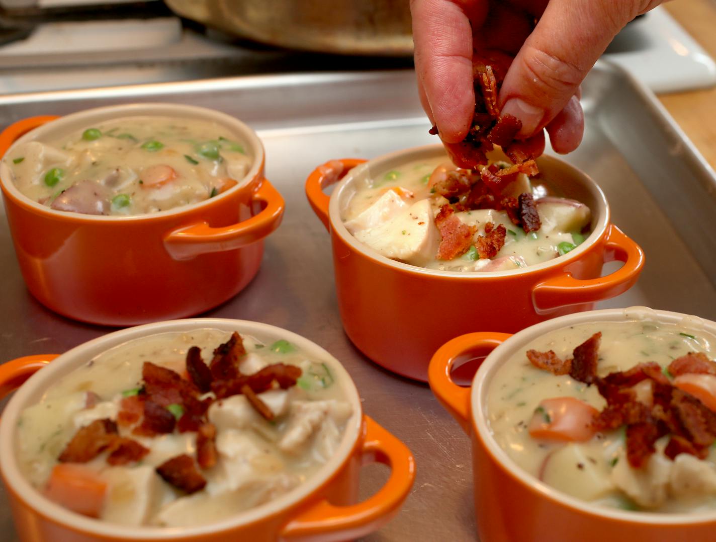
Quick one: depth of the chopped bacon piece @ 89,442 in metres? Just the number.
0.381
Find the depth of the orange ceramic ramekin @ 460,299. (in metres) Just the number.
0.471
The white turkey chunk @ 406,235: less than 0.2 meters from camera? Answer yes or no.
no
Given point 373,107 and point 123,353, return the one farther from the camera.
point 373,107
What is the true 3D distance from the orange ceramic ramekin @ 460,299 to the chopped bacon piece @ 89,442 in metres? Just the number.
0.154
